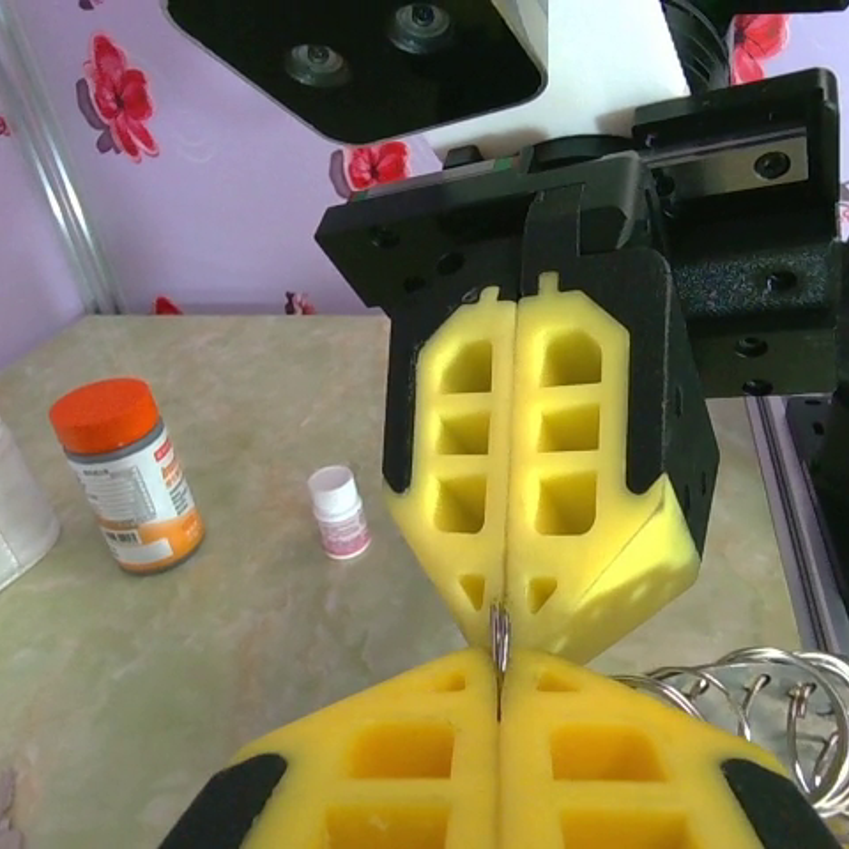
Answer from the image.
Were the small white cap located at (333, 485) and the orange-capped bottle located at (108, 423) swapped, would the camera then see the orange-capped bottle located at (108, 423) to the left or right of the small white cap located at (333, 485)?
Answer:
Right
If a person described the small white cap located at (333, 485) as being to the left of the orange-capped bottle located at (108, 423) here, did they make an error?
Answer:
Yes
